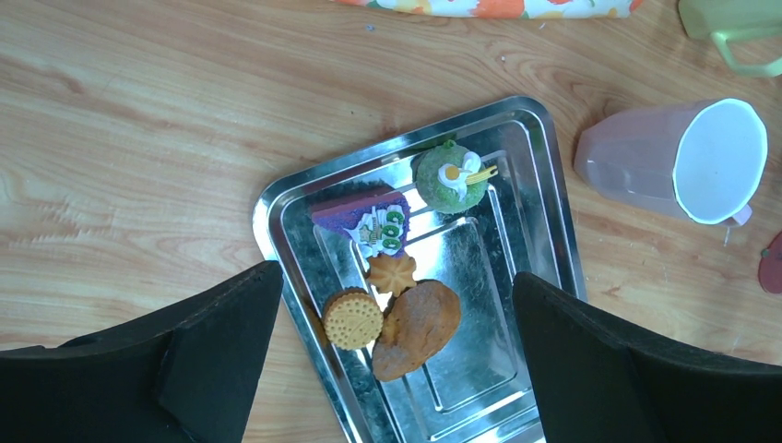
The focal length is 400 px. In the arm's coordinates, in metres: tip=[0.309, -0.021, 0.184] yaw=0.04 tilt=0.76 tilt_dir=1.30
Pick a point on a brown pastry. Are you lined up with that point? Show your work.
Brown pastry: at (424, 317)
Where the gripper would land if lowered vertically: (343, 220)
Gap right in the picture ≈ 0.068 m
Gap up in the picture ≈ -0.084 m
Picture right, in the arm's axes = (cos(yaw), sin(yaw)) = (cos(0.04), sin(0.04)) = (0.999, 0.040)
Picture up, in the arm's axes = (-sin(yaw), cos(yaw)) = (-0.040, 0.999)
Move = gap right × picture right + gap up × picture up = 0.068 × (0.999, 0.040) + (-0.084) × (-0.040, 0.999) = (0.071, -0.081) m
Goal = tip + move = (0.309, -0.021) + (0.071, -0.081) = (0.380, -0.102) m
Distance to move = √(0.071² + (-0.081)²) = 0.108 m
Lined up (within 0.02 m)? 0.108 ≥ 0.02, so no
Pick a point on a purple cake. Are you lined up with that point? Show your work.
Purple cake: at (367, 217)
Where the gripper would land if lowered vertically: (343, 220)
Gap right in the picture ≈ 0.016 m
Gap up in the picture ≈ 0.003 m
Picture right, in the arm's axes = (cos(yaw), sin(yaw)) = (cos(0.04), sin(0.04)) = (0.999, 0.040)
Picture up, in the arm's axes = (-sin(yaw), cos(yaw)) = (-0.040, 0.999)
Move = gap right × picture right + gap up × picture up = 0.016 × (0.999, 0.040) + 0.003 × (-0.040, 0.999) = (0.016, 0.004) m
Goal = tip + move = (0.309, -0.021) + (0.016, 0.004) = (0.325, -0.017) m
Distance to move = √(0.016² + 0.004²) = 0.016 m
Lined up (within 0.02 m)? 0.016 < 0.02, so yes
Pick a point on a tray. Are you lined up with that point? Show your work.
Tray: at (463, 401)
Where the gripper would land if lowered vertically: (343, 220)
Gap right in the picture ≈ 0.121 m
Gap up in the picture ≈ -0.185 m
Picture right, in the arm's axes = (cos(yaw), sin(yaw)) = (cos(0.04), sin(0.04)) = (0.999, 0.040)
Picture up, in the arm's axes = (-sin(yaw), cos(yaw)) = (-0.040, 0.999)
Move = gap right × picture right + gap up × picture up = 0.121 × (0.999, 0.040) + (-0.185) × (-0.040, 0.999) = (0.128, -0.180) m
Goal = tip + move = (0.309, -0.021) + (0.128, -0.180) = (0.437, -0.201) m
Distance to move = √(0.128² + (-0.180)²) = 0.221 m
Lined up (within 0.02 m)? 0.221 ≥ 0.02, so no
